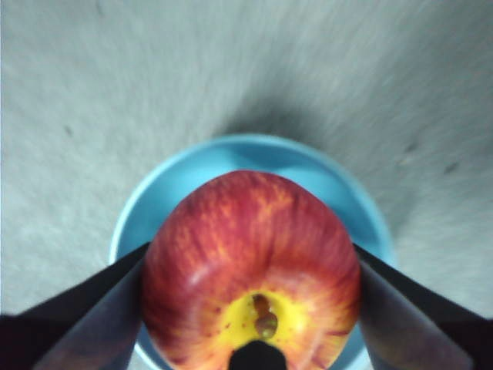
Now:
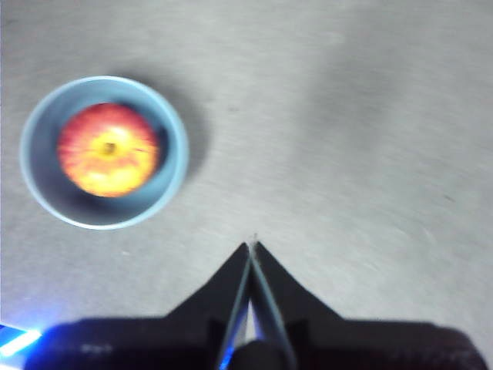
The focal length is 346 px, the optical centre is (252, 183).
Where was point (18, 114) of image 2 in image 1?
[111, 155]
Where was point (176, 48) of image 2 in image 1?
[366, 52]
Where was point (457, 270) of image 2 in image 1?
out of view
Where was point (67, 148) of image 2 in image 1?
[187, 268]
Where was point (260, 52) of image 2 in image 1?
out of view
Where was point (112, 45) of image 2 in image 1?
[258, 45]
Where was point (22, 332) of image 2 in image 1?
out of view
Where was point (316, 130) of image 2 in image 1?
out of view
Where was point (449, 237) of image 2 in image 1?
out of view
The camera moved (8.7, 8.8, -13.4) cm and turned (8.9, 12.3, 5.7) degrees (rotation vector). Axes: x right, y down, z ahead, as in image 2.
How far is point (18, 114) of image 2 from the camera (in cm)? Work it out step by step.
Same point in image 1: (111, 155)
Lens distortion: small
With the camera's turn undone = (111, 155) rotated by (-8.9, -12.3, -5.7) degrees = (14, 229)
Disparity in y = 229 − 114 = 115 px
Pixels from centre = 229 − 183 = 46 px
Depth = (focal length × move down − pixels from centre × move ahead) ÷ disparity = (346 × 8.8 − 46 × (-13.4)) ÷ 115 = (3044.8 − (-616.4)) ÷ 115 = 3661.2 ÷ 115 = 31.8 cm
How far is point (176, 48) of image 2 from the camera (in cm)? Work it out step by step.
Same point in image 1: (366, 52)
Lens distortion: small
With the camera's turn undone = (366, 52) rotated by (-8.9, -12.3, -5.7) degrees = (275, 108)
Disparity in x = 275 − 176 = 99 px
Pixels from centre = 275 − 252 = 23 px
Depth = (focal length × move right − pixels from centre × move ahead) ÷ disparity = (346 × 8.7 − 23 × (-13.4)) ÷ 99 = (3010.2 − (-308.2)) ÷ 99 = 3318.4 ÷ 99 = 33.5 cm
